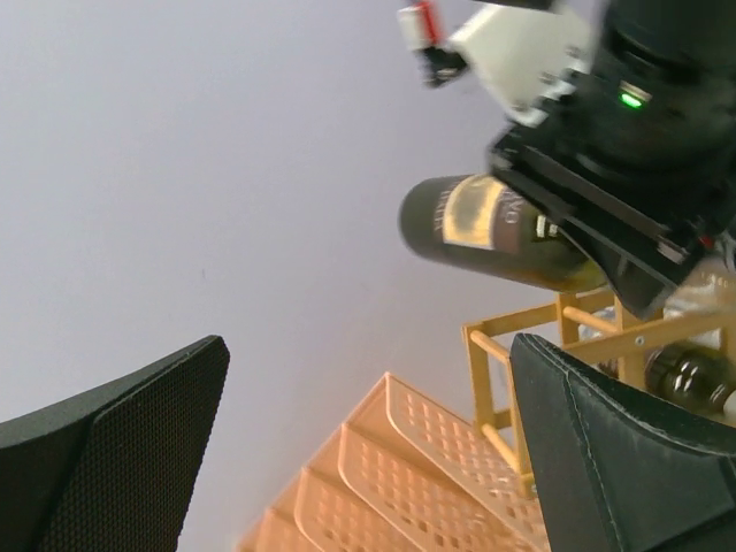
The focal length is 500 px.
How far away from the viewer does the spot at pixel (613,283) sit? Tell me briefly.
That's 25.2 centimeters.
What's the distance from my viewpoint to the spot at pixel (352,347)? Tell me briefly.
About 65.0 centimeters.
i need the depth for the spot at pixel (270,355)
Tell me briefly.
I'd say 63.0 centimeters.
